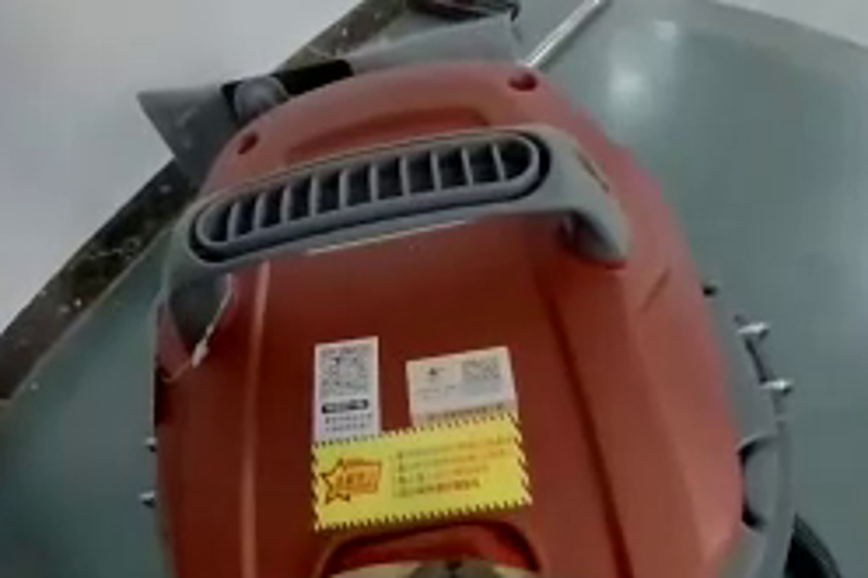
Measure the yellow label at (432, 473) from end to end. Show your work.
Physical size ≈ 6.1 cm
Edges: (314, 497), (523, 455)
Size in the image = √((523 - 314)² + (497 - 455)²) = 213 px
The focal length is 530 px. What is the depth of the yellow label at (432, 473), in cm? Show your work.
Depth = focal length × physical size / size in the image = 530 × 6.1 / 213 = 15.2 cm
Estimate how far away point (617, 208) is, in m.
0.16
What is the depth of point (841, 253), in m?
0.63
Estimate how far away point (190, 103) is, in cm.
32.3
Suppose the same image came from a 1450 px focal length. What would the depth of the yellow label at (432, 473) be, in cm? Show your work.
Depth = focal length × physical size / size in the image = 1450 × 6.1 / 213 = 41.5 cm
